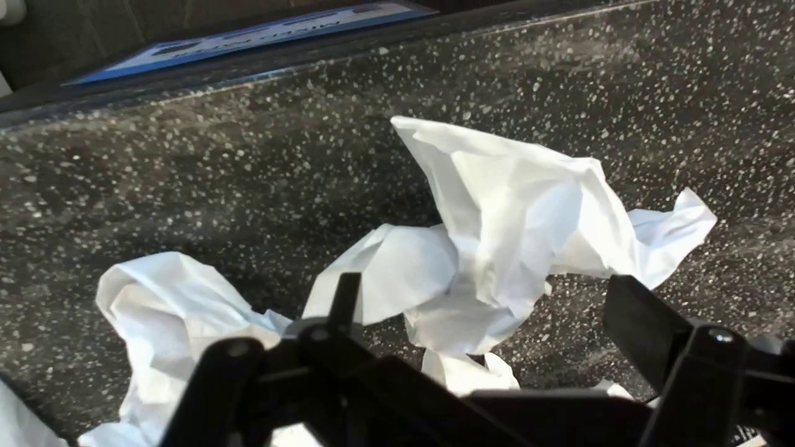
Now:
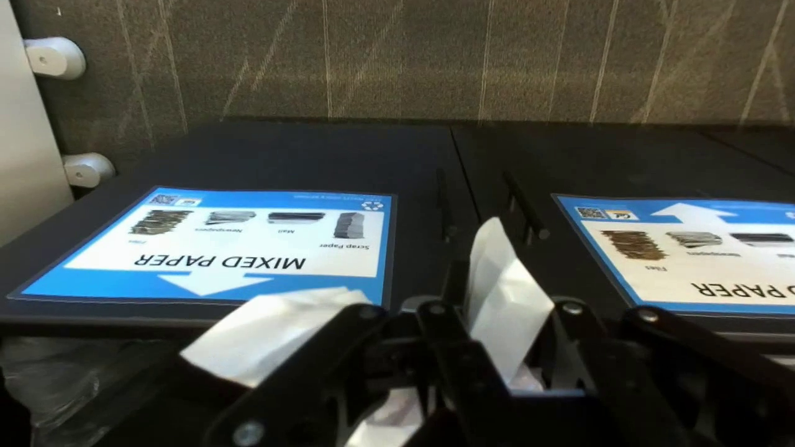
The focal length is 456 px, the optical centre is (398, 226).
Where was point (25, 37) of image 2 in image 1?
out of view
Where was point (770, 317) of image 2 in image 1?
out of view
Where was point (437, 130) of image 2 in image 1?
out of view
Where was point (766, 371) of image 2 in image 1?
on the gripper
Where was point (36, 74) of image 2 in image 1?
out of view
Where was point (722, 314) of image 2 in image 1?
out of view
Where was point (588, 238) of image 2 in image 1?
out of view
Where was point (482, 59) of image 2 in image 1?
out of view
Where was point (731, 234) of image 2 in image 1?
out of view
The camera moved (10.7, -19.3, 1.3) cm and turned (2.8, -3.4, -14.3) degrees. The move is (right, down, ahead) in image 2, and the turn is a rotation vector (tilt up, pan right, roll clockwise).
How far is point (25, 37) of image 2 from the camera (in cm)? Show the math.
Same point in image 1: out of view, so can't triangulate
Estimated depth ~ 85.5 cm
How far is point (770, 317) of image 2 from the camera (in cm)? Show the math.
Same point in image 1: out of view, so can't triangulate
Estimated depth ~ 33.8 cm
